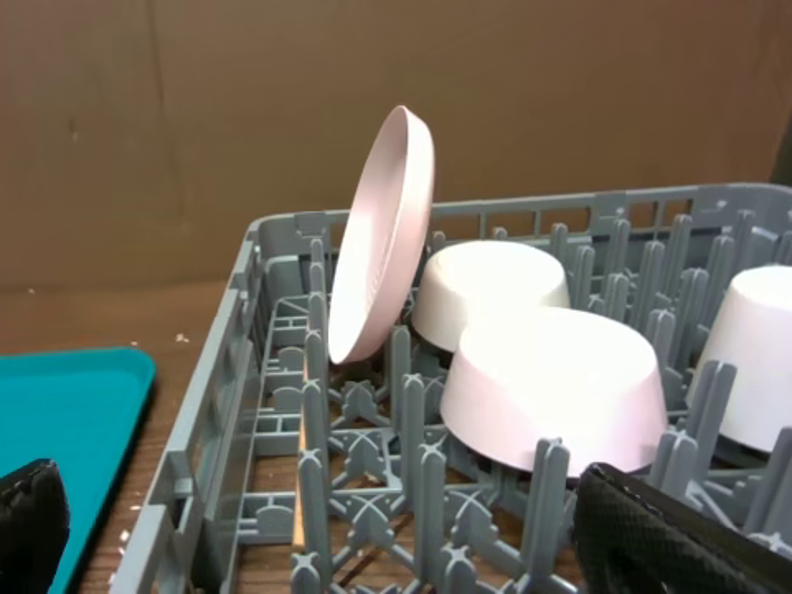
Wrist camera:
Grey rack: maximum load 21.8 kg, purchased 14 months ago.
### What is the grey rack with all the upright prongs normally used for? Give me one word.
Dishwashing

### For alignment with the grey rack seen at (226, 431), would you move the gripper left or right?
left

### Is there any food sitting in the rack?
No, just dishes.

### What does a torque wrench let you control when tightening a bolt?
How much torque is applied

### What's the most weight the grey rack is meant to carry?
21.8 kg

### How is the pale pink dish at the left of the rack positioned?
It is standing tilted on its edge.

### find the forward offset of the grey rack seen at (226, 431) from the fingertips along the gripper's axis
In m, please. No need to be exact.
0.17 m

